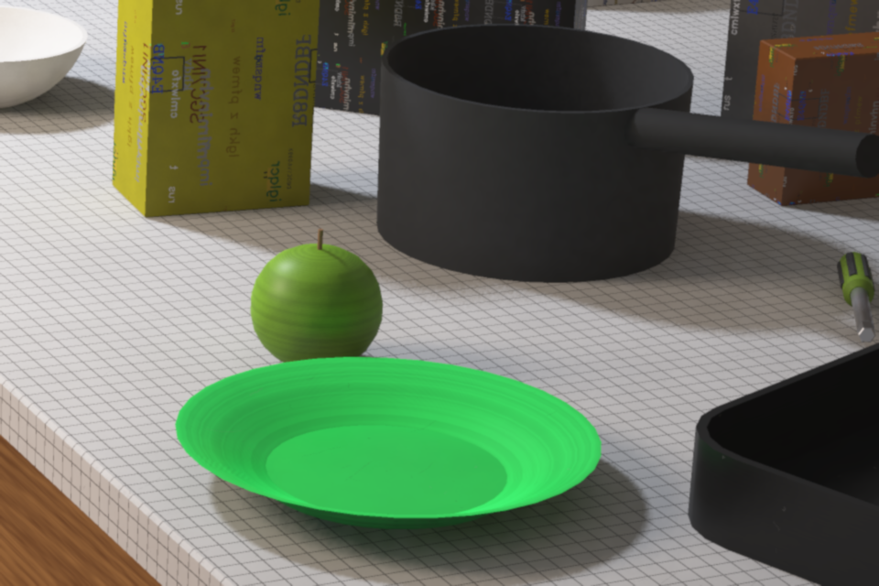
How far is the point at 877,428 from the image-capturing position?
70.13 inches

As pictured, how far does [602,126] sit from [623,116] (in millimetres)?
12

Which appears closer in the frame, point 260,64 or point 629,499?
point 629,499

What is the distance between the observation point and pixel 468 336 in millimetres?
1877

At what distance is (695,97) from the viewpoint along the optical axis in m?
2.306

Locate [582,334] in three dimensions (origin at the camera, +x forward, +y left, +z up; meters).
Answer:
(1.889, -0.073, -0.021)

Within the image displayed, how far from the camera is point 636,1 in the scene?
2.509m

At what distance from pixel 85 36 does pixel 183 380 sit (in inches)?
18.44

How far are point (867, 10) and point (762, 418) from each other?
57.0cm

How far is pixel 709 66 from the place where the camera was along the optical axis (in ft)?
7.789

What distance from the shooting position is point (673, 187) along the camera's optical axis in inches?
78.47

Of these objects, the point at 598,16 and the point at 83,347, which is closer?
the point at 83,347

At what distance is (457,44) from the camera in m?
2.073

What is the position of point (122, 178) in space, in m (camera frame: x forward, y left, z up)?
(2.052, 0.176, 0.064)

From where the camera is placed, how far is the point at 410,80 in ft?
6.740

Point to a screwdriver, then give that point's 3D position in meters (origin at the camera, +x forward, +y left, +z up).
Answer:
(858,291), at (1.938, -0.219, 0.001)

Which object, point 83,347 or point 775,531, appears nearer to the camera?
point 775,531

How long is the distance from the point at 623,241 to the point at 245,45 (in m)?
0.233
